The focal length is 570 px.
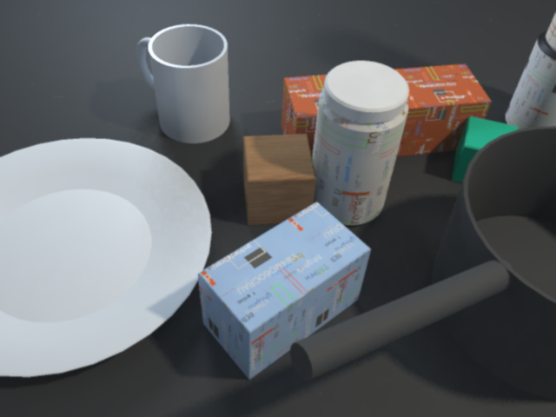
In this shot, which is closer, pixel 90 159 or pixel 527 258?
pixel 527 258

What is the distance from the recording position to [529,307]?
38.8 centimetres

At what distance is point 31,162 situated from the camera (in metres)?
0.577

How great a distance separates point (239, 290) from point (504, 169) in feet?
0.892

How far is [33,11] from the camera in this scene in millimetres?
802

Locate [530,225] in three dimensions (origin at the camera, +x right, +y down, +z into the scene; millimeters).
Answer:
(249, 17, 563)

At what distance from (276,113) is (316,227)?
24.9 centimetres

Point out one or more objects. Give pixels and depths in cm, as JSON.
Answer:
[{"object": "mug", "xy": [188, 88], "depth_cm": 57.6}, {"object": "block", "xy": [277, 177], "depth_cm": 51.2}, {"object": "jar", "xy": [358, 139], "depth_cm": 47.1}, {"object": "box", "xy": [281, 287], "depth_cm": 42.0}]

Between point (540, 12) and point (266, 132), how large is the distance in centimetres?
50.2

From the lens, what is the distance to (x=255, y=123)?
2.155 feet

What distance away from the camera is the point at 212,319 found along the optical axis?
45.1 centimetres

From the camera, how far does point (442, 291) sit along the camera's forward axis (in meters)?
0.360

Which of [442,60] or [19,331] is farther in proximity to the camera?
[442,60]

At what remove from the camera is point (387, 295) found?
50.6 cm

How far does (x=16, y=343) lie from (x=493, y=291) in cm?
36.0

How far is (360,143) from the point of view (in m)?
0.474

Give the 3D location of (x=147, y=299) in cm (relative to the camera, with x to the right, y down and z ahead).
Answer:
(-11.0, 7.7, 48.1)

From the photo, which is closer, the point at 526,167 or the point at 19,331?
the point at 19,331
